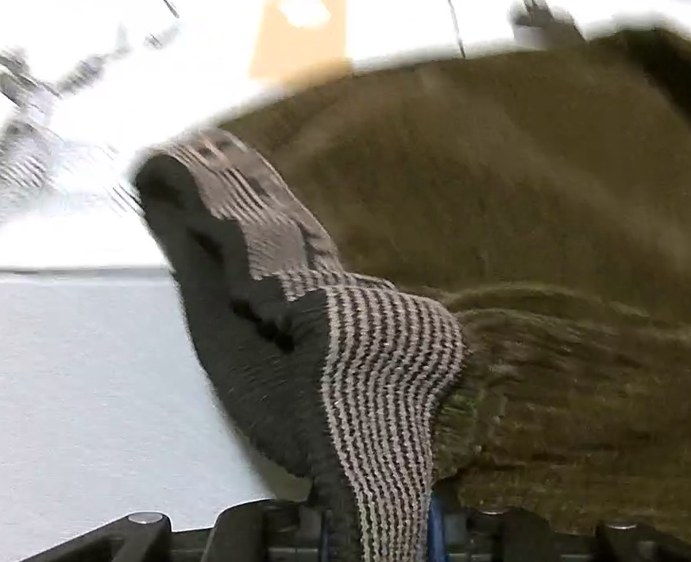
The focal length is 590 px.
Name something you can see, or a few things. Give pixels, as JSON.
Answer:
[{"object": "crumpled olive-brown corduroy pants", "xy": [640, 299]}]

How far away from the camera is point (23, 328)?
0.24m

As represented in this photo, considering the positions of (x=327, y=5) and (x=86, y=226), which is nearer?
(x=86, y=226)

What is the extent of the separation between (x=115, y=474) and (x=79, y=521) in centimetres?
2.4

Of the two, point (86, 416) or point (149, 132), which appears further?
point (149, 132)

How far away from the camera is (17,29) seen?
14.93 inches

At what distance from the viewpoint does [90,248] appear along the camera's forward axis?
0.866ft

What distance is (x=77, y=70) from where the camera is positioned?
0.34 meters

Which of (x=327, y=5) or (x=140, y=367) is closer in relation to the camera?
(x=140, y=367)

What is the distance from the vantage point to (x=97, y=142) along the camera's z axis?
30.4cm

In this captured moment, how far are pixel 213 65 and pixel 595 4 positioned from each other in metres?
0.30

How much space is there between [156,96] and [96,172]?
2.50 inches

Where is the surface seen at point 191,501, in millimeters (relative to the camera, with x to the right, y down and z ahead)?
(-58, 80, 202)

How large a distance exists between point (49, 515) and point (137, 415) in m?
0.05

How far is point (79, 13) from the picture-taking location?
1.261ft

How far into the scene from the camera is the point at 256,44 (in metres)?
0.35

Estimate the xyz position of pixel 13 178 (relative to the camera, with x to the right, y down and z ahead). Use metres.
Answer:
(-0.185, -0.060, 0.290)

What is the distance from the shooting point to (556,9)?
398 mm
